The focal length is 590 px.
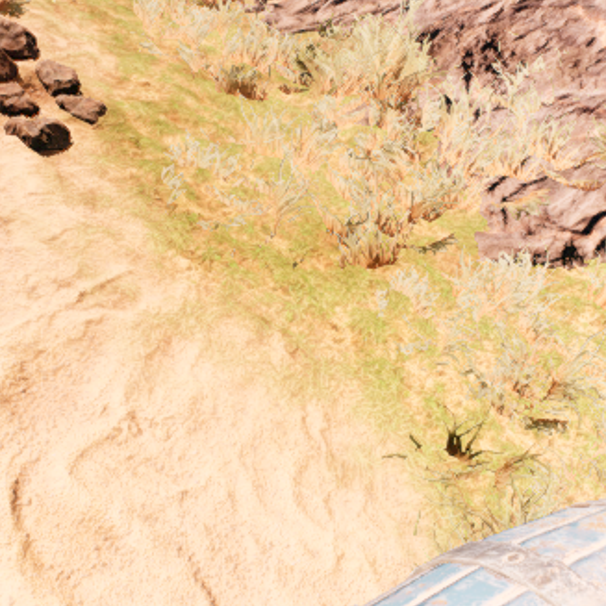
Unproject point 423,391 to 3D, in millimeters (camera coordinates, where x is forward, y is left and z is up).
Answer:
(1730, -358, -262)

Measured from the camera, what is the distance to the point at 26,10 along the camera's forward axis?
260cm

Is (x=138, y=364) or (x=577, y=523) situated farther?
(x=138, y=364)

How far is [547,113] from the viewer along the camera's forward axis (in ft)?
7.74

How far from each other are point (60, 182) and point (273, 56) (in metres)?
1.43

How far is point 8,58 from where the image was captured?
2237 millimetres

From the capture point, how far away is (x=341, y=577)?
1295 millimetres

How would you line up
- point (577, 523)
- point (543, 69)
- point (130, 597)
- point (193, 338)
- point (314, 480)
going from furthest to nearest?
point (543, 69)
point (193, 338)
point (314, 480)
point (130, 597)
point (577, 523)

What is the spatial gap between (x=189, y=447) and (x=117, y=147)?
1.26m

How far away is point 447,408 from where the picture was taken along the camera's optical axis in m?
1.60

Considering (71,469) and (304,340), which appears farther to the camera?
(304,340)

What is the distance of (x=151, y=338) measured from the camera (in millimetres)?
1596

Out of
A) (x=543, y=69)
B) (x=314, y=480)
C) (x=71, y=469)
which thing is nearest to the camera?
(x=71, y=469)

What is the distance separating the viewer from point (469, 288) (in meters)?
2.01

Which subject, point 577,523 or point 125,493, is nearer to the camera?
point 577,523

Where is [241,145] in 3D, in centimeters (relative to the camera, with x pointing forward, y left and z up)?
(246, 25, 65)

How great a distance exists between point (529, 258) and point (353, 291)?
682 millimetres

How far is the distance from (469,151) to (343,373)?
4.38ft

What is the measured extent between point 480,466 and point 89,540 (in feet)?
3.02

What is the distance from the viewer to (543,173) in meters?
2.44

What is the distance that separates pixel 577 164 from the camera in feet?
7.63

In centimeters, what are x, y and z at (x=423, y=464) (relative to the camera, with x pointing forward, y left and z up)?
(155, -32, -43)

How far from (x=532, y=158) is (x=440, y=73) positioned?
0.67m
